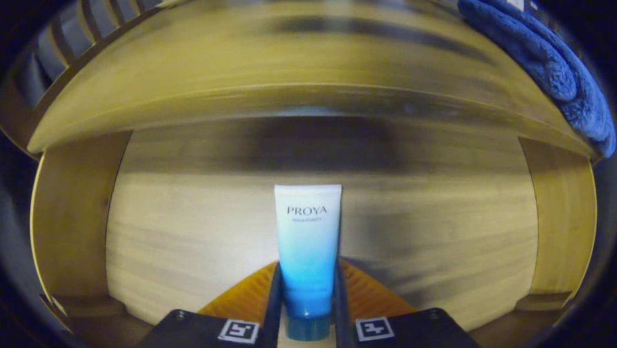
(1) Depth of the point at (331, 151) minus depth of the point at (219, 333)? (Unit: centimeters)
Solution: 13.6
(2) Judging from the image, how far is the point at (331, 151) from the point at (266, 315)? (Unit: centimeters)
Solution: 15.2
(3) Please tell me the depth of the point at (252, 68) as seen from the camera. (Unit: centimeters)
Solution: 7.0
